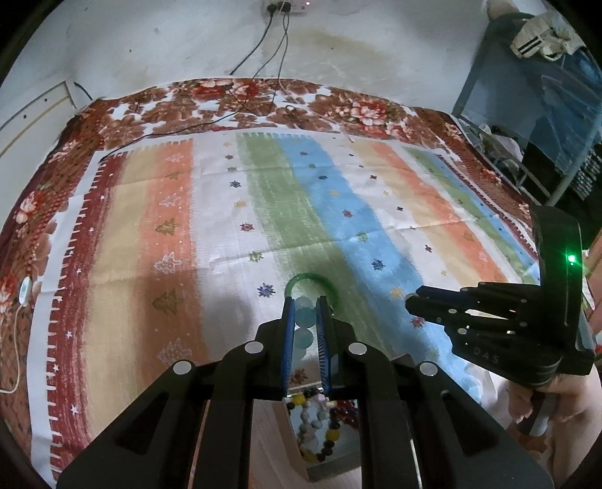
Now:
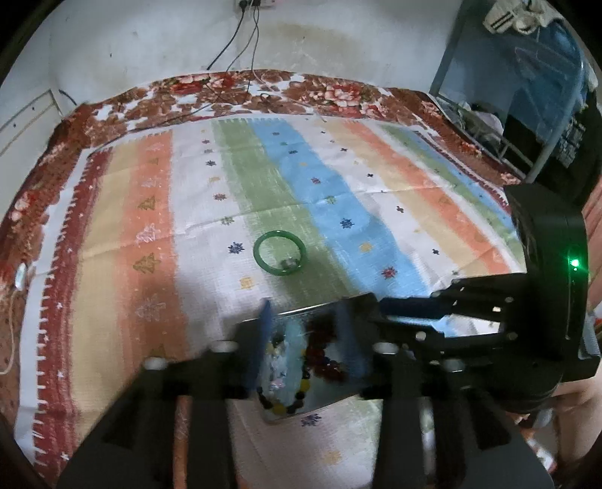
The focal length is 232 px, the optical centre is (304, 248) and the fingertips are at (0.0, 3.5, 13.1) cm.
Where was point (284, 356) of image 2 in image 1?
[315, 406]
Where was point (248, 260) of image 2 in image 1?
[280, 306]
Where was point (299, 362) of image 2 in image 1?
[329, 413]
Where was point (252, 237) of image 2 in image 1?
[283, 279]
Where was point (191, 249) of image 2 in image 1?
[217, 289]
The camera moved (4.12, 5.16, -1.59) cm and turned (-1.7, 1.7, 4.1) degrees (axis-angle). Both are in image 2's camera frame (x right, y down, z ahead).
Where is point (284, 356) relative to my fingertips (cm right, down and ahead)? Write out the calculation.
Same point in image 1: (315, 406)
Lens distortion: too large to triangulate
Estimated depth ~ 23.1 cm
Right of the camera ~ -2.2 cm
Down from the camera ~ 11.6 cm
Offset = (right, down, depth) - fingertips = (-2.2, 11.6, 23.1) - (0.0, 3.5, 13.1) = (-2.2, 8.1, 10.0) cm
Is that point where the fingertips would close? no
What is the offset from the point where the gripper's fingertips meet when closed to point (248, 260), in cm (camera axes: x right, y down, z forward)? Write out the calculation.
Same point in image 1: (280, 306)
Lens distortion: small
Corrected for the turn = (280, 306) rotated by (1.7, -1.7, -4.1) degrees = (277, 301)
Shift in y = 301 - 260 = 41 px
Pixels from centre = 301 - 248 = 53 px
Depth = (focal length * move down - pixels from centre * move ahead) / shift = (232 * 5.16 - 53 * (-1.59)) / 41 = (1197.12 - (-84.27)) / 41 = 1281.39 / 41 = 31.3 cm
Right of the camera ~ -7.7 cm
Down from the camera ~ 1.7 cm
Offset = (right, down, depth) - fingertips = (-7.7, 1.7, 31.3) - (0.0, 3.5, 13.1) = (-7.7, -1.8, 18.2) cm
Is that point where the fingertips would close? no
